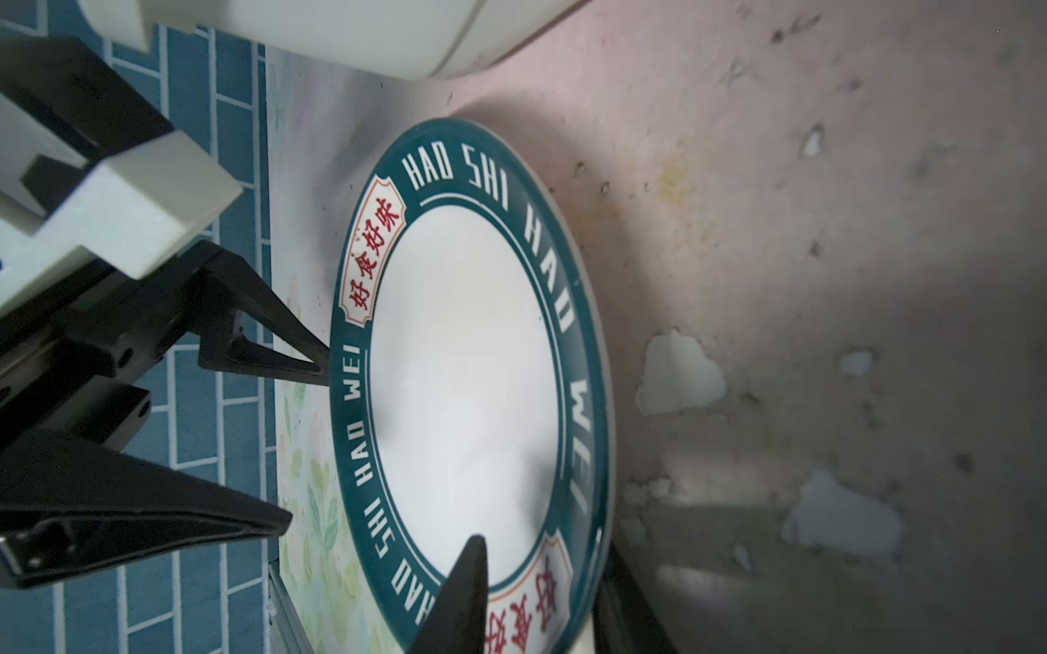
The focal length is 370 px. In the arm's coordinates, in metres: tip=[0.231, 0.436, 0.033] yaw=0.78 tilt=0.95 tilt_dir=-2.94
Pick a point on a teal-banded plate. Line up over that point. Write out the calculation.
Teal-banded plate: at (474, 414)
Where the gripper would land: (537, 547)
Offset right in the picture ~ -0.035 m
Offset up in the picture ~ 0.027 m
Picture right, in the arm's axes = (cos(yaw), sin(yaw)) = (cos(0.78), sin(0.78)) = (0.711, 0.703)
Picture up, in the arm's axes = (-sin(yaw), cos(yaw)) = (-0.703, 0.711)
Move = offset right * picture right + offset up * picture up = -0.035 * (0.711, 0.703) + 0.027 * (-0.703, 0.711) = (-0.044, -0.005) m
New position = tip + move = (0.231, 0.436) + (-0.044, -0.005) = (0.187, 0.431) m
Distance to move = sqrt((-0.044)**2 + (-0.005)**2) = 0.044 m
Already lined up (within 0.02 m)? 0.044 >= 0.02, so no
